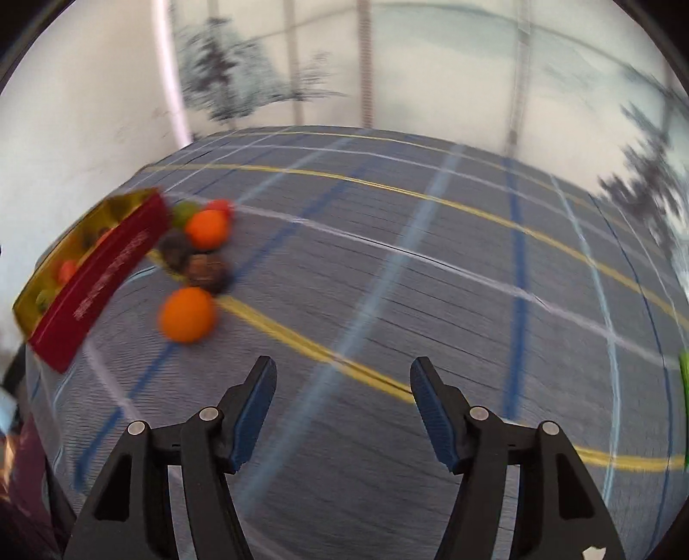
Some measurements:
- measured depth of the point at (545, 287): 0.18m.
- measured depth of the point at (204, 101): 1.15m.
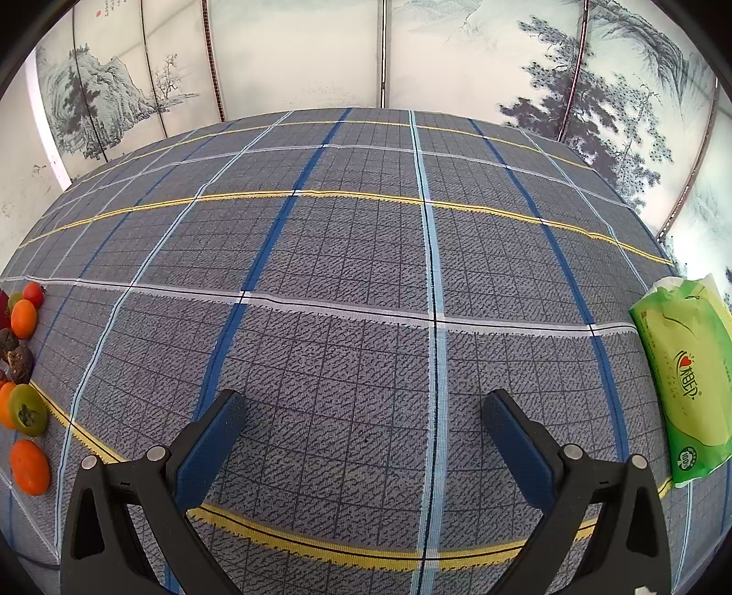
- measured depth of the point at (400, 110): 0.38m.
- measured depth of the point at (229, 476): 0.09m.
